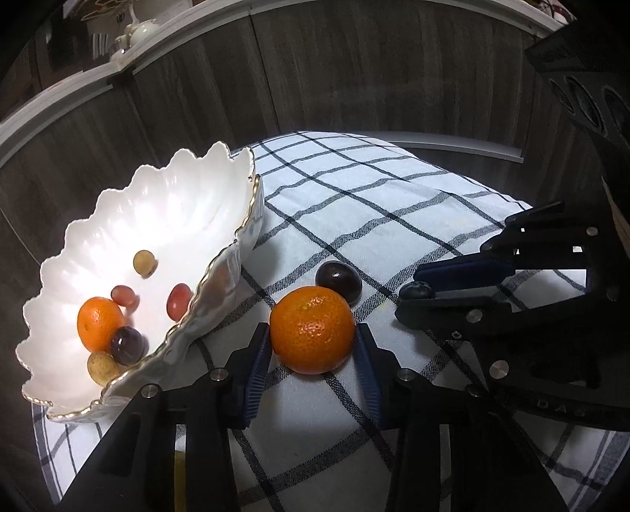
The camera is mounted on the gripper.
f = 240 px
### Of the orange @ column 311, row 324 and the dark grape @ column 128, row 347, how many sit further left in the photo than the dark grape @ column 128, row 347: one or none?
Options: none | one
none

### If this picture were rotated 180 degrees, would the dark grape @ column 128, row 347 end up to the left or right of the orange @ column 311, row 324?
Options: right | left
right

